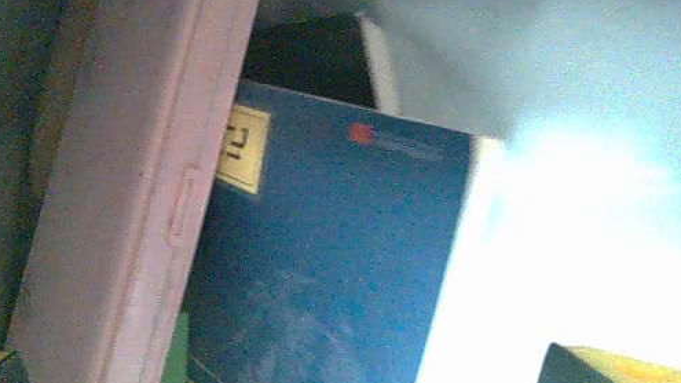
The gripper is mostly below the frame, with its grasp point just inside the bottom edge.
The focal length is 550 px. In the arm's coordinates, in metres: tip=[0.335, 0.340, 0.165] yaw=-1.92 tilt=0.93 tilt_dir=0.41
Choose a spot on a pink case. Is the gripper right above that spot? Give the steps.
Pink case: at (138, 154)
Where the gripper would land: (548, 312)
Error right in the picture ≈ -0.095 m
Error up in the picture ≈ 0.058 m
Picture right, in the arm's axes = (cos(yaw), sin(yaw)) = (cos(-1.92), sin(-1.92)) = (-0.342, -0.940)
Picture up, in the arm's axes = (-sin(yaw), cos(yaw)) = (0.940, -0.342)
Move = error right × picture right + error up × picture up = -0.095 × (-0.342, -0.940) + 0.058 × (0.940, -0.342) = (0.087, 0.069) m
Goal = tip + move = (0.335, 0.340) + (0.087, 0.069) = (0.422, 0.409) m
Distance to move = √(0.087² + 0.069²) = 0.111 m
Lined up (within 0.02 m)? 0.111 ≥ 0.02, so no
